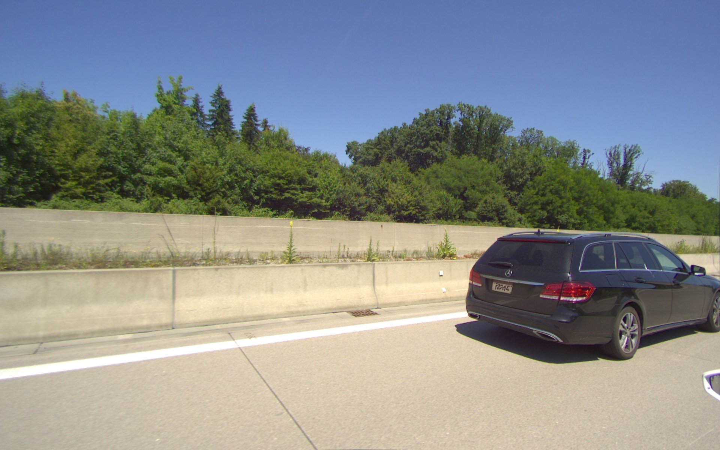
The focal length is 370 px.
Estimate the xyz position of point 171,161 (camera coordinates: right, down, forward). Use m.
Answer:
(-14.08, -4.65, 27.14)

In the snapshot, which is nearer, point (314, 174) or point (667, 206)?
point (314, 174)

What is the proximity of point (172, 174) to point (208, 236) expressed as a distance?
80.1ft

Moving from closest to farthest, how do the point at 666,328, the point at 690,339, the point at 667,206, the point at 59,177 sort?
the point at 690,339, the point at 666,328, the point at 59,177, the point at 667,206

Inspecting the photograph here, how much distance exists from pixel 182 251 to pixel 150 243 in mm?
605

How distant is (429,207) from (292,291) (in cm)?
3383

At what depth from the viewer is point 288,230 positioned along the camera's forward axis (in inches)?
344

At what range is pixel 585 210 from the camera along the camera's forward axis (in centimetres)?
5247

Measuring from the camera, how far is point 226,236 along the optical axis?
8.05 m

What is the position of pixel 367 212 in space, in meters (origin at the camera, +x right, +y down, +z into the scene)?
(0.41, -1.40, 34.83)

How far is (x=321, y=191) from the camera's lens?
32.4 metres

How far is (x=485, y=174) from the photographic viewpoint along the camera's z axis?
50.8 m

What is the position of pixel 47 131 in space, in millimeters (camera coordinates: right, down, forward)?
(-20672, -6027, 24175)

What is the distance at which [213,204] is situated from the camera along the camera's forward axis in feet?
87.0

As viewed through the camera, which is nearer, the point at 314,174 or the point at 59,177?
the point at 59,177

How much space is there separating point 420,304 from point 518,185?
57137 mm

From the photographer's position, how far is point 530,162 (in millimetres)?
54076

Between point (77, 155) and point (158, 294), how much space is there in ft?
89.0

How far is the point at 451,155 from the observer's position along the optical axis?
5596 cm

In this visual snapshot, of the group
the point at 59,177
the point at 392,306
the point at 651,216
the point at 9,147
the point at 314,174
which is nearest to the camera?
the point at 392,306

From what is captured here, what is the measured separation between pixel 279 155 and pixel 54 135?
15346 millimetres

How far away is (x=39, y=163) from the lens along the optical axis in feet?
75.3

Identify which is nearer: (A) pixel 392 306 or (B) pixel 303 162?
(A) pixel 392 306
